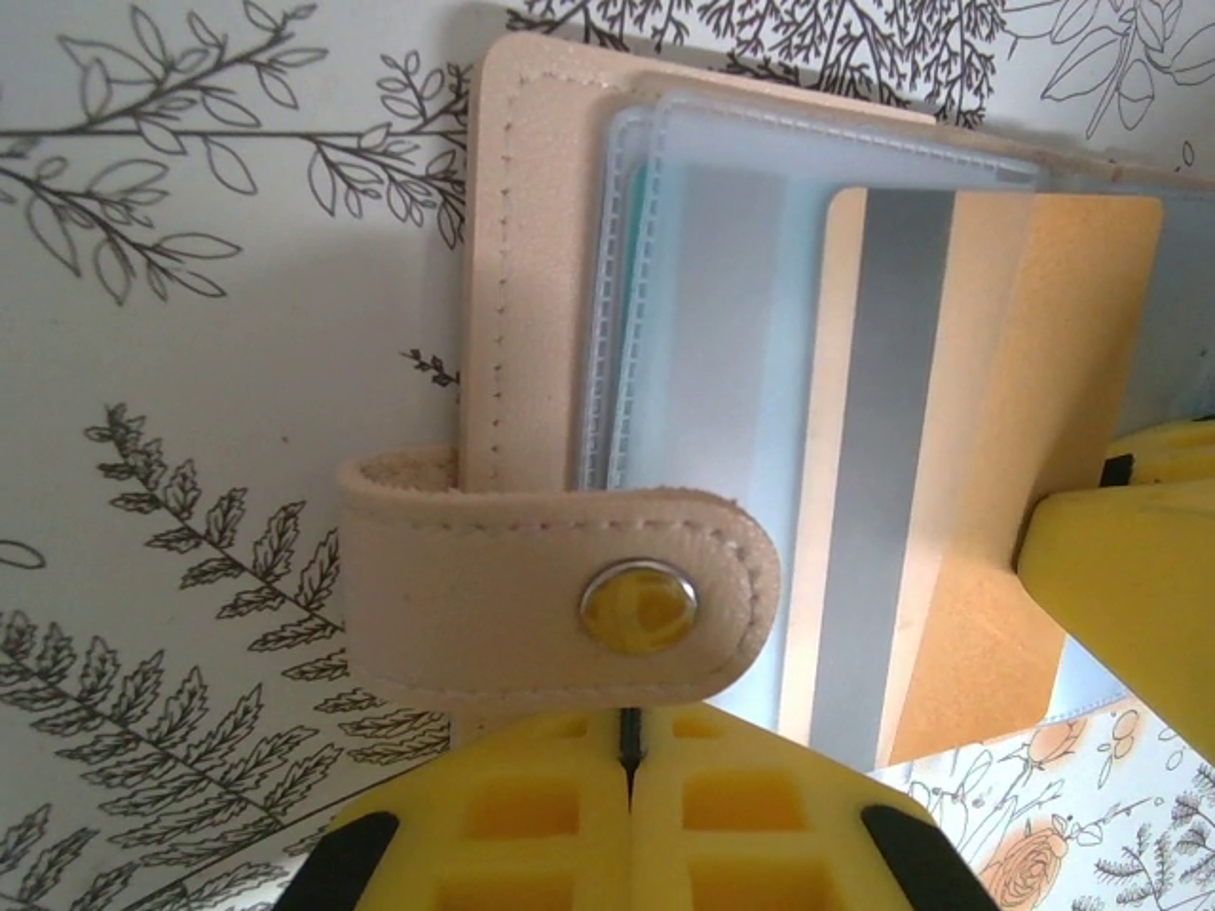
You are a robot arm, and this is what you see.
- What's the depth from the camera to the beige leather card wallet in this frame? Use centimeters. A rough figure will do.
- The camera is 6 cm from the beige leather card wallet.
